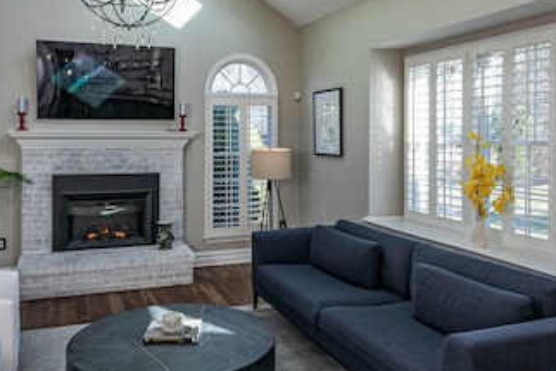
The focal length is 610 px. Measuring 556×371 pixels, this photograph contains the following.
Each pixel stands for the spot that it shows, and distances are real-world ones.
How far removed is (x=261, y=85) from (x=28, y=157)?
2.73 m

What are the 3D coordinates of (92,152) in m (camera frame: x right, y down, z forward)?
(-1.97, -0.34, 6.57)

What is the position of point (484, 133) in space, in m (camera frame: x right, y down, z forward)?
(1.56, -0.39, 4.65)

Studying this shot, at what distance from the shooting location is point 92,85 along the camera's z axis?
21.5 ft

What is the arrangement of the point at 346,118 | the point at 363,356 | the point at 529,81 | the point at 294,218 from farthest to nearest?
the point at 294,218 → the point at 346,118 → the point at 529,81 → the point at 363,356

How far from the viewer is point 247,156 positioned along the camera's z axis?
728 cm

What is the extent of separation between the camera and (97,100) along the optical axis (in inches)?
259

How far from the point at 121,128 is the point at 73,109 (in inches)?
21.1

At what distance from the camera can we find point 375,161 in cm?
579

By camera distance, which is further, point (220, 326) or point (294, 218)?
point (294, 218)

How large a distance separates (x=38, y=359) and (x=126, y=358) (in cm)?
132

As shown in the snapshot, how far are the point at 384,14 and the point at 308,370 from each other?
124 inches

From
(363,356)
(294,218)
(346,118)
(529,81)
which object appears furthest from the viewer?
(294,218)

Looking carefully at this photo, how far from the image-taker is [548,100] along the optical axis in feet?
13.2

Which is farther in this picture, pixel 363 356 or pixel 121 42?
pixel 121 42

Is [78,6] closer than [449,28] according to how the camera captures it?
No

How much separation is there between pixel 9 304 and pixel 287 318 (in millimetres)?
1983

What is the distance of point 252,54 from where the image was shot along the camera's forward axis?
724 centimetres

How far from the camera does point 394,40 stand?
5301 mm

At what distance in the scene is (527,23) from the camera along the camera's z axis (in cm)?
423

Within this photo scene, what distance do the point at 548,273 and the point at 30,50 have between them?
17.4ft

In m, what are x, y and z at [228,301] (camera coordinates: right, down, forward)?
(-0.46, 1.08, 5.67)

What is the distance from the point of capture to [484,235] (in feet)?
14.3
